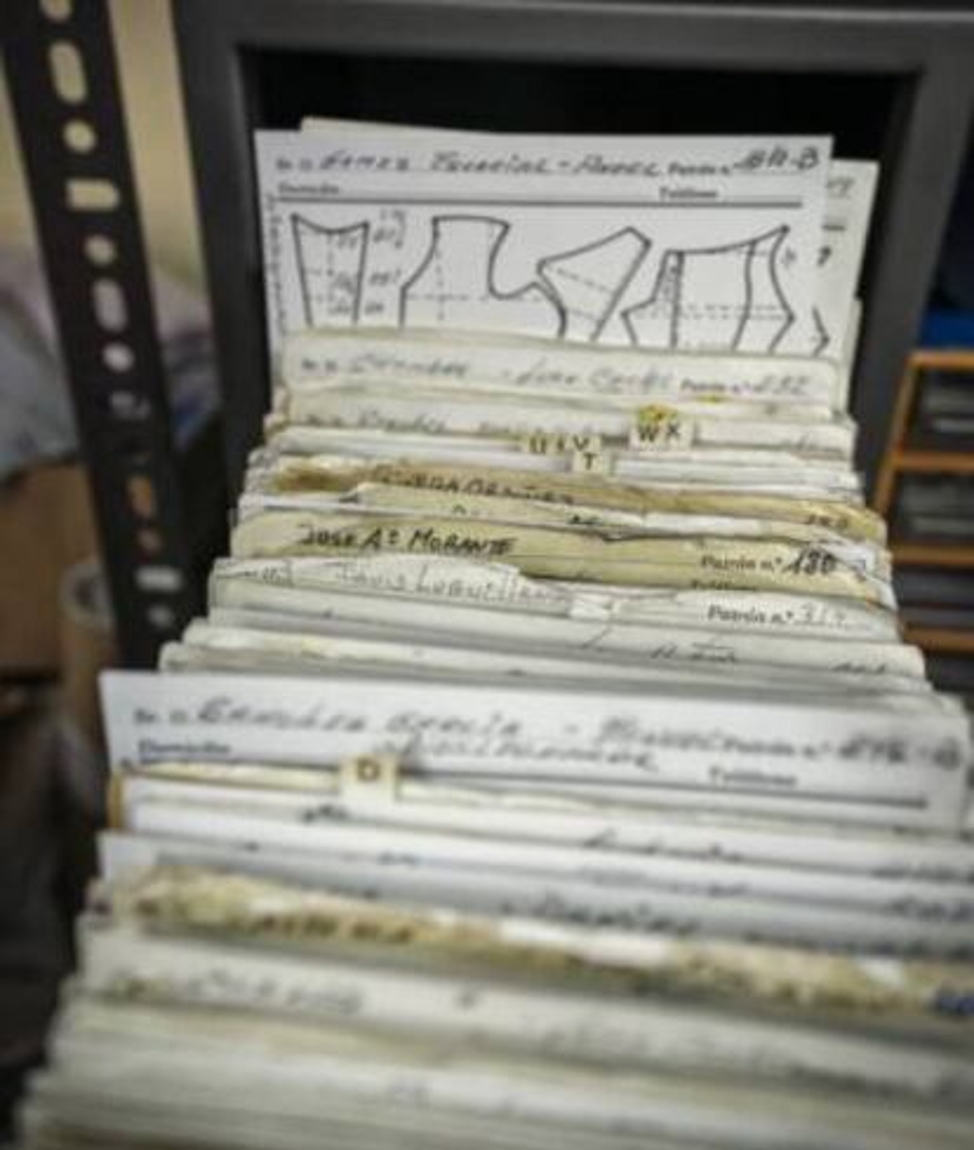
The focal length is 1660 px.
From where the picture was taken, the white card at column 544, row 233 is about 61.3 cm away.
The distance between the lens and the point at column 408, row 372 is 62.7 cm.
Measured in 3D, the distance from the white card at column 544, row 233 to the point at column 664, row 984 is 28.0 cm.
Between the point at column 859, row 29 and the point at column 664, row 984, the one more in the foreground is the point at column 664, row 984.
